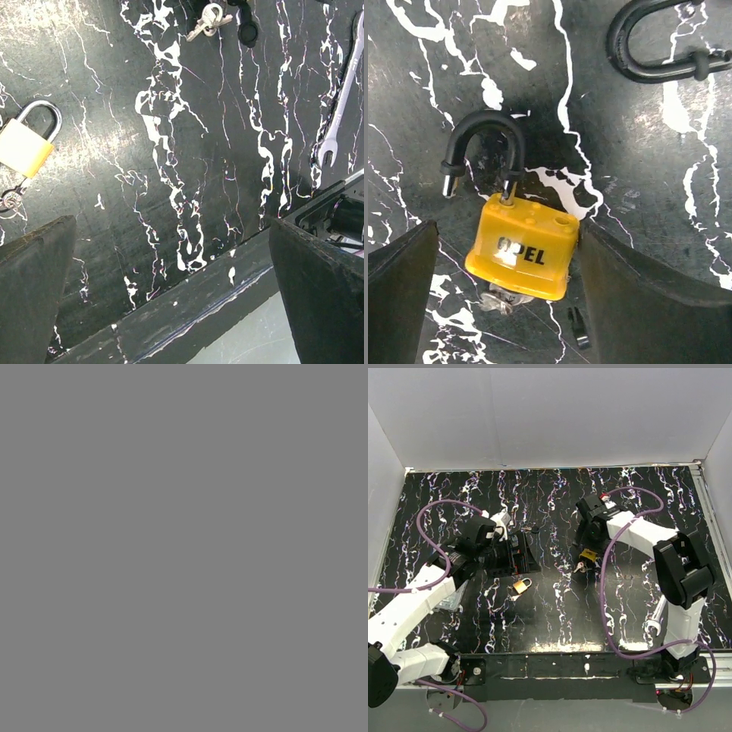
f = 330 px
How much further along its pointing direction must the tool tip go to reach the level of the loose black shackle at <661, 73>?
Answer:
Around 2.8 cm
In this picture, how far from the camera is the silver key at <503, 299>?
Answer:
Around 17.4 cm
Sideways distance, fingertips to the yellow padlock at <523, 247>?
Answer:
1.3 cm right
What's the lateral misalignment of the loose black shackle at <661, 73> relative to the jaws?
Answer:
6.4 cm right
